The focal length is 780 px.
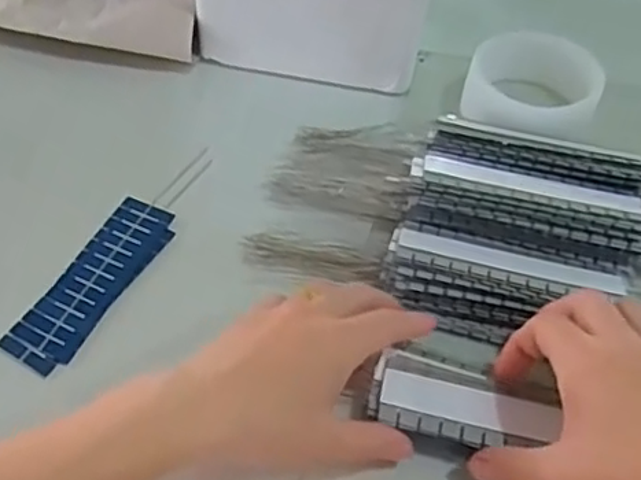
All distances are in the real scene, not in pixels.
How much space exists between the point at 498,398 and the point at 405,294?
0.08 metres

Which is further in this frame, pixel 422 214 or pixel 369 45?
pixel 369 45

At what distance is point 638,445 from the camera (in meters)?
0.33

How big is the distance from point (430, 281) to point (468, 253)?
0.101 feet

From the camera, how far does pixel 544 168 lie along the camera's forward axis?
1.663ft

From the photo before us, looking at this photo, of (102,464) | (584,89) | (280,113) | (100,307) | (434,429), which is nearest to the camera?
(102,464)

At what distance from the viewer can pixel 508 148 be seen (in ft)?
1.69

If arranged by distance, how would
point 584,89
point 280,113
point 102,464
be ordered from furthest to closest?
point 280,113 → point 584,89 → point 102,464

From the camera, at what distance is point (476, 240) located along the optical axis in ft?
1.60

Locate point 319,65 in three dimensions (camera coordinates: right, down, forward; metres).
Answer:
(-0.002, -0.133, 0.597)

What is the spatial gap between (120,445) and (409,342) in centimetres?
18.6

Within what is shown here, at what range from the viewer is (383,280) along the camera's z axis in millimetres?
468

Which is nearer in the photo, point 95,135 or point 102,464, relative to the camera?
point 102,464

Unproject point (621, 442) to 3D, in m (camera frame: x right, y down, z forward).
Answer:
(0.122, 0.083, 0.335)

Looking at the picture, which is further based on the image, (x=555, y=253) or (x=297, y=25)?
(x=297, y=25)

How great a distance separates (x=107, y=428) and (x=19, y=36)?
42.4 centimetres

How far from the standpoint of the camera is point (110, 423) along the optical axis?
30.7 cm

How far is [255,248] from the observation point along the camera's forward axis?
494 millimetres

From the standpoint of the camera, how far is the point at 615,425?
13.43 inches

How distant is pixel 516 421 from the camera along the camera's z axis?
0.41 meters

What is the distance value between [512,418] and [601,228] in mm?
131

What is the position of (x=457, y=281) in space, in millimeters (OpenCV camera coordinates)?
(77, 24, 455)

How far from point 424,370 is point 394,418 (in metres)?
0.04
